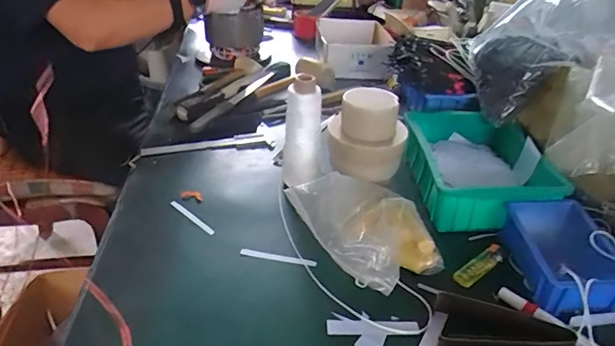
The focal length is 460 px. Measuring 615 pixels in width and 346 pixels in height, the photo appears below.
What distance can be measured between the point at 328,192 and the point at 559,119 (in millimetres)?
396

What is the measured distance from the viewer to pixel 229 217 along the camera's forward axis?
663 mm

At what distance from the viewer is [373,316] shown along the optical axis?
0.505 metres

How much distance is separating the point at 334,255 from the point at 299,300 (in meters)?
0.067

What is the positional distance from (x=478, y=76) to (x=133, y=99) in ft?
3.018

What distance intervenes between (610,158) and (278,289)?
439mm

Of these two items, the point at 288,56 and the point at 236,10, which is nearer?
the point at 236,10

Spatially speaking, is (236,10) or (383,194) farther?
(236,10)

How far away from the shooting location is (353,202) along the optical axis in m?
0.551

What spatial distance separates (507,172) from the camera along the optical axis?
685 millimetres

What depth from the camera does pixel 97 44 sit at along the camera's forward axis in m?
0.881

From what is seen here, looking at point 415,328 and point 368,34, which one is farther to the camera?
point 368,34

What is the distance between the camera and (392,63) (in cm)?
84.4

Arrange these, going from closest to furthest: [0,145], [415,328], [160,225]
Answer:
[415,328] → [160,225] → [0,145]

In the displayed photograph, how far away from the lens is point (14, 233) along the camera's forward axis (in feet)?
5.497

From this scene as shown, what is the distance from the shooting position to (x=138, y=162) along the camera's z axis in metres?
0.777

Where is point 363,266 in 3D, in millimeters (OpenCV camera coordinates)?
(62, 104, 511)

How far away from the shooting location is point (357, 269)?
0.507 meters

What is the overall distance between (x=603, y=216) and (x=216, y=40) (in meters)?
0.867

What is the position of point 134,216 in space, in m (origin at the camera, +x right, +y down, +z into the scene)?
(-0.250, 0.062, 0.663)

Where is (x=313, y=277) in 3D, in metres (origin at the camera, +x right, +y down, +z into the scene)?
(0.007, 0.127, 0.556)

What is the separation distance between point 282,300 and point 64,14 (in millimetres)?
719

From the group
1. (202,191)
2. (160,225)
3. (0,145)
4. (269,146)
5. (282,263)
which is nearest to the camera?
(282,263)
